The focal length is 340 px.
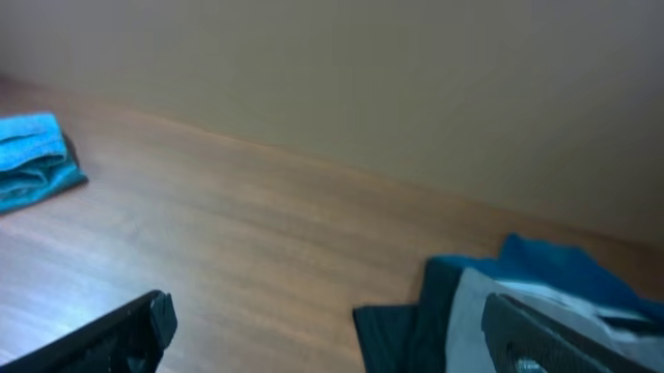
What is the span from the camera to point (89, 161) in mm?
626

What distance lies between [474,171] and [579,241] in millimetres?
230

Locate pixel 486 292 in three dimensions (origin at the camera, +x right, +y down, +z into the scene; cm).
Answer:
(21.7, 14.9, 46.3)

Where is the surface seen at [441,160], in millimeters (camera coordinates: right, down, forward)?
(214, -48, 639)

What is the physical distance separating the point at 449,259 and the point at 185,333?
38.7 centimetres

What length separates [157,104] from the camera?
2.482ft

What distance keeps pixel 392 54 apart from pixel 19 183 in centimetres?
62.1

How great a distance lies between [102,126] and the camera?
713mm

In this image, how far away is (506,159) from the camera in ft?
1.969

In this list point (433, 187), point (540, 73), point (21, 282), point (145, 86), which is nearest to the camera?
point (21, 282)

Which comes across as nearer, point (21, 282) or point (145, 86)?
point (21, 282)

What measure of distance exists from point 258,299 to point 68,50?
716mm

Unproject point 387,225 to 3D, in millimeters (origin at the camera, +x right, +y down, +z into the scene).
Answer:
(103, 70, 590)

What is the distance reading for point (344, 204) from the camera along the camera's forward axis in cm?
61.8

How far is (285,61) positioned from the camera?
608 mm

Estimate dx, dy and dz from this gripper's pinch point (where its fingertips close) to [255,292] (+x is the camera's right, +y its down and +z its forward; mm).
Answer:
(-100, 112, 365)

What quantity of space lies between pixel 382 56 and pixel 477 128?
207 mm

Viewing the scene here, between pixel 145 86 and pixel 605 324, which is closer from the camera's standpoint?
pixel 605 324

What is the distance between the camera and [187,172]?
24.96 inches

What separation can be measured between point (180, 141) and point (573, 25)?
705mm

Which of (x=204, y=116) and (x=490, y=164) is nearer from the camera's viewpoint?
(x=490, y=164)

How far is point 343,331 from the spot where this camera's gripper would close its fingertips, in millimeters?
372

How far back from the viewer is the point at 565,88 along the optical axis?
50.2 cm

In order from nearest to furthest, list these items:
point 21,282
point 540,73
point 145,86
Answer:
point 21,282, point 540,73, point 145,86

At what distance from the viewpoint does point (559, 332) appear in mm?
69

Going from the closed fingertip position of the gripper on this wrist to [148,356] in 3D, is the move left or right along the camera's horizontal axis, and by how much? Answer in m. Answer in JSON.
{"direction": "left", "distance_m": 0.046}

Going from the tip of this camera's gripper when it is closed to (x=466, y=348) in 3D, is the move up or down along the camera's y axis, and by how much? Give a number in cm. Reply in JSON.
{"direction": "down", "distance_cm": 15.9}
